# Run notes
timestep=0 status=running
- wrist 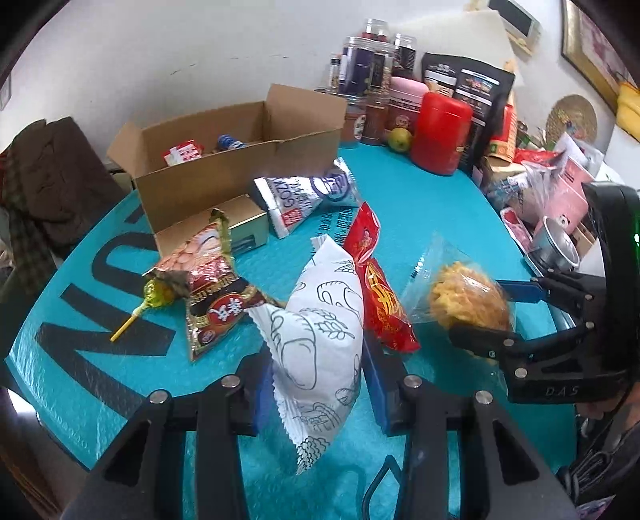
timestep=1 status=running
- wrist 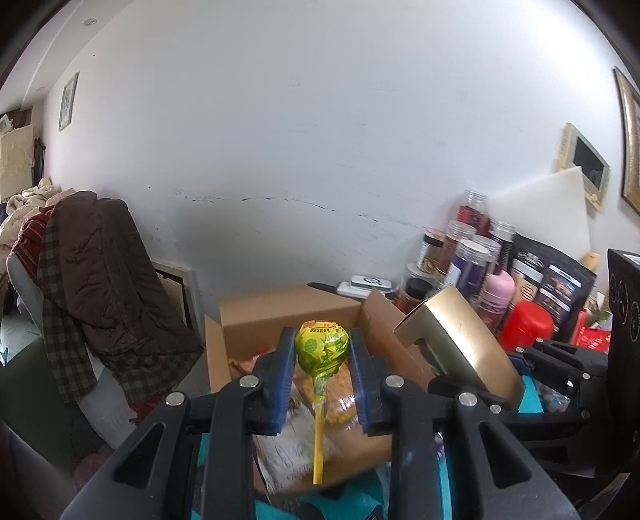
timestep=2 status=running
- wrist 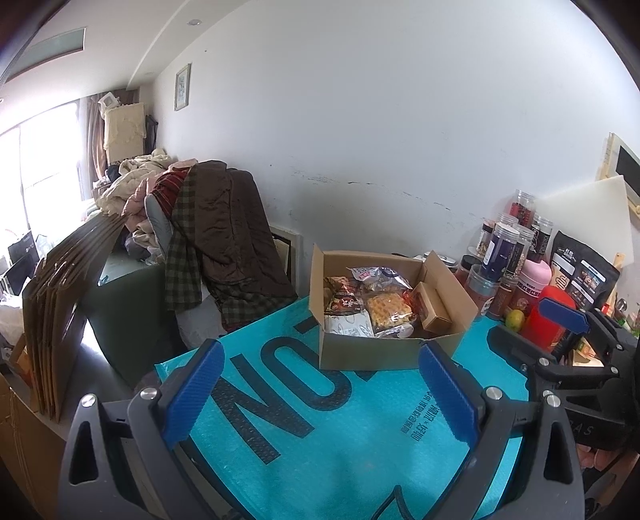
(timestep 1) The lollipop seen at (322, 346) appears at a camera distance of 10.7 cm.
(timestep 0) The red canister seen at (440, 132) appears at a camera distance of 34.3 cm.
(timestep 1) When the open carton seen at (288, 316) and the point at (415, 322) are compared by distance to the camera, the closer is the point at (415, 322).
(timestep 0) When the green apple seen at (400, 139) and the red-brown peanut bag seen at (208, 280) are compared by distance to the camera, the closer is the red-brown peanut bag.
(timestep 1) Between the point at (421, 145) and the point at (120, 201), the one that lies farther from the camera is the point at (120, 201).
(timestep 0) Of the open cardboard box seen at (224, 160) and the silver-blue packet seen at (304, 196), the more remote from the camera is the silver-blue packet.
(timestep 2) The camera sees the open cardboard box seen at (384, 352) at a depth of 34.0 cm.
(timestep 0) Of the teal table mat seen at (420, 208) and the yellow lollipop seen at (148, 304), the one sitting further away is the teal table mat.
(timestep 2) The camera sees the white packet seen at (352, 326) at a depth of 39.6 cm.
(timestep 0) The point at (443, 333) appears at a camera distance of 18.4 cm.
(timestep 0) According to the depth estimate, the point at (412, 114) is 41.5 cm from the camera.
